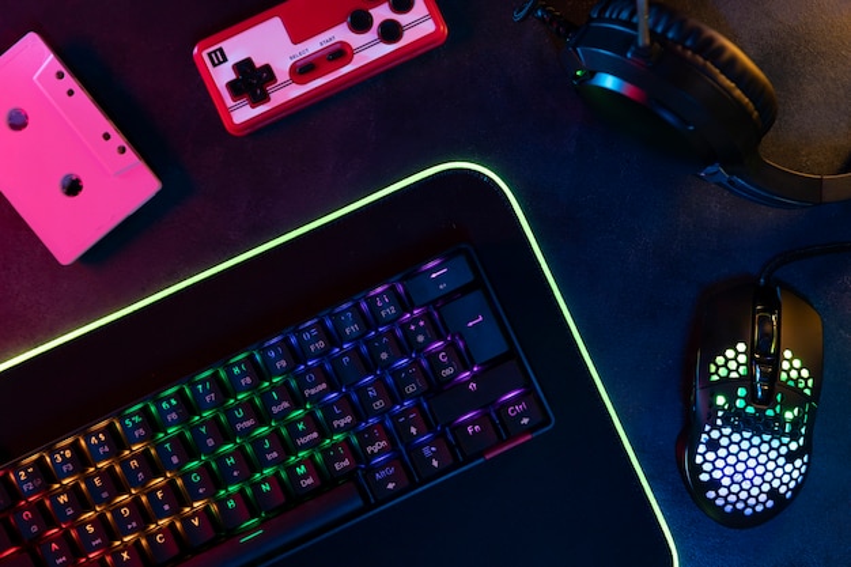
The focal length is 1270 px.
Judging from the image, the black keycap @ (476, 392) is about 5 cm long.
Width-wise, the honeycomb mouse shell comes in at 6 cm.
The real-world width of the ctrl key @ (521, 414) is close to 2 cm.
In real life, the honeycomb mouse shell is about 12 cm long.
